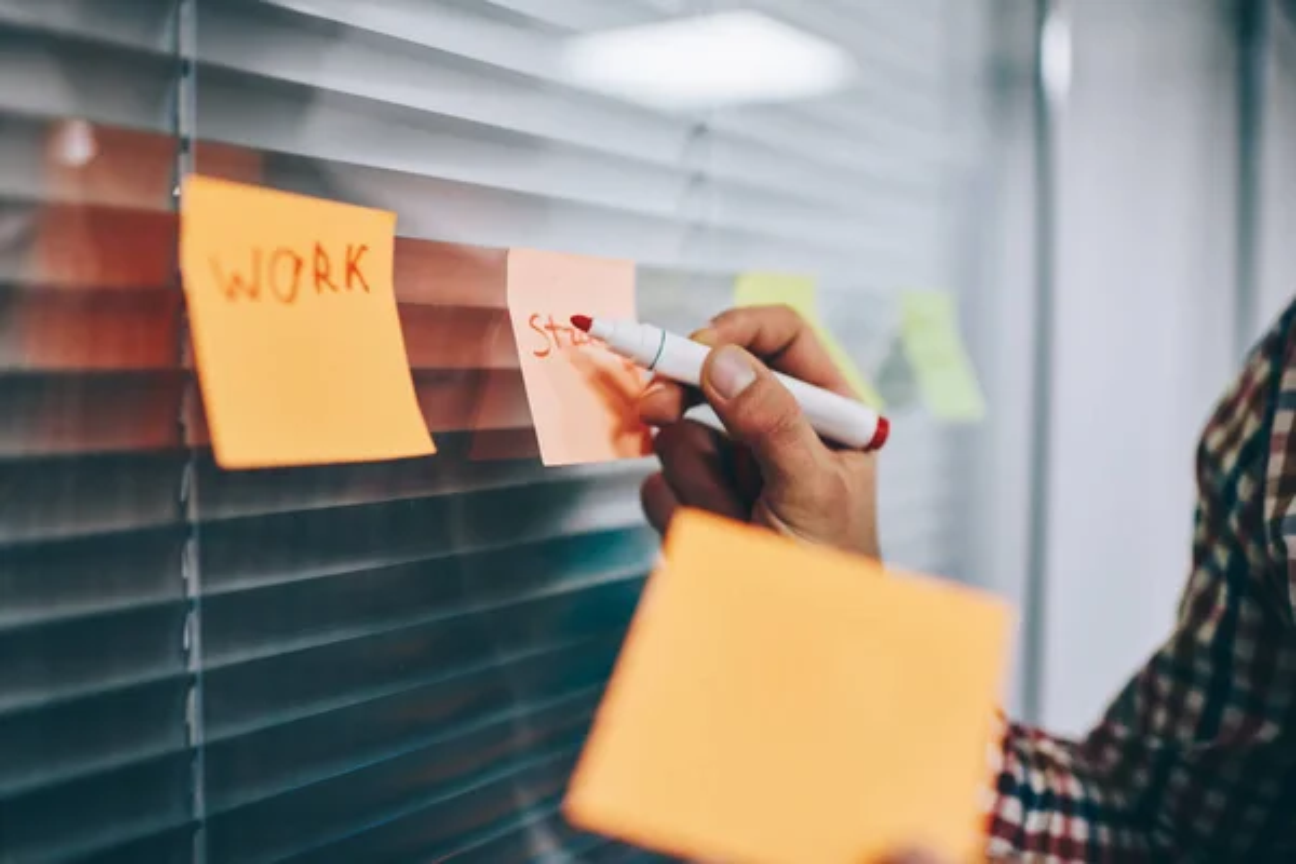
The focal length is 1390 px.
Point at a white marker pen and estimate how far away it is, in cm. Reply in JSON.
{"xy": [690, 372], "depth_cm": 46.3}
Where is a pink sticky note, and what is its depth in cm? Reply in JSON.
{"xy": [575, 359], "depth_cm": 46.9}
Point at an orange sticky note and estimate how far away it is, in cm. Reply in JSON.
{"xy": [297, 329], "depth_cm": 39.2}
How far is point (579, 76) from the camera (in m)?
0.51
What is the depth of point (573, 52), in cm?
50.8
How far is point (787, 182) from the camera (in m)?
0.64
